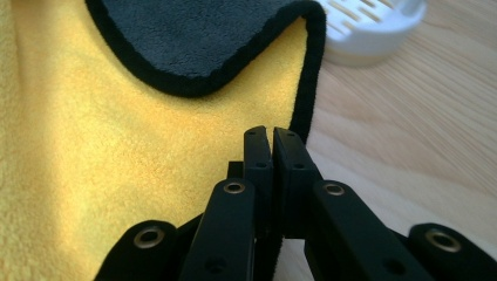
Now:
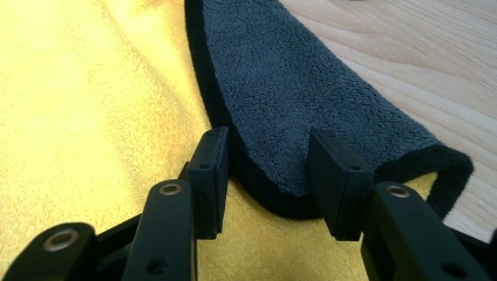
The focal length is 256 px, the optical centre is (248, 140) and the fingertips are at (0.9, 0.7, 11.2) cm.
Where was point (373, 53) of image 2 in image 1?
[375, 154]
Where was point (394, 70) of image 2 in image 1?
[401, 183]
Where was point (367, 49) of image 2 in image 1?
[368, 148]
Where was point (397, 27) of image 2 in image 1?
[408, 111]
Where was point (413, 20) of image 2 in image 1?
[427, 100]
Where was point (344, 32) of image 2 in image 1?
[339, 118]
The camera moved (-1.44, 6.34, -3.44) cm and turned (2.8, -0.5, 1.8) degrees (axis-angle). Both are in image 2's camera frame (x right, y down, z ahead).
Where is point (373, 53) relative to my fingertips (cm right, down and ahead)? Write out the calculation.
Match in image 1: (375, 154)
Lens distortion: small
Without the rotation = (375, 154) rotated by (-2.8, 0.5, -1.8) degrees = (379, 163)
Shift in y = 163 - 53 = 110 px
Pixels from centre = 163 - 140 = 23 px
Depth = (focal length * move down - pixels from centre * move ahead) / shift = (256 * 6.34 - 23 * (-3.44)) / 110 = (1623.04 - (-79.12)) / 110 = 1702.16 / 110 = 15.5 cm
Right of the camera = (x - centre x) * depth / focal length = (373 - 248) * 15.5 / 256 = 7.6 cm
Down from the camera = (y - centre y) * depth / focal length = (53 - 140) * 15.5 / 256 = -5.3 cm
Offset = (right, down, depth) - fingertips = (7.6, -5.3, 15.5) - (0.9, 0.7, 11.2) = (6.7, -6.0, 4.3) cm
Between the fingers? no
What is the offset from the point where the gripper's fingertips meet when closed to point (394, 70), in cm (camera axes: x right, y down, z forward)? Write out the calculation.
Match in image 1: (401, 183)
Lens distortion: small
Without the rotation = (401, 183) rotated by (-2.8, 0.5, -1.8) degrees = (407, 191)
Shift in y = 191 - 70 = 121 px
Pixels from centre = 191 - 140 = 51 px
Depth = (focal length * move down - pixels from centre * move ahead) / shift = (256 * 6.34 - 51 * (-3.44)) / 121 = (1623.04 - (-175.44)) / 121 = 1798.48 / 121 = 14.9 cm
Right of the camera = (x - centre x) * depth / focal length = (394 - 248) * 14.9 / 256 = 8.5 cm
Down from the camera = (y - centre y) * depth / focal length = (70 - 140) * 14.9 / 256 = -4.1 cm
Offset = (right, down, depth) - fingertips = (8.5, -4.1, 14.9) - (0.9, 0.7, 11.2) = (7.6, -4.8, 3.7) cm
Between the fingers? no
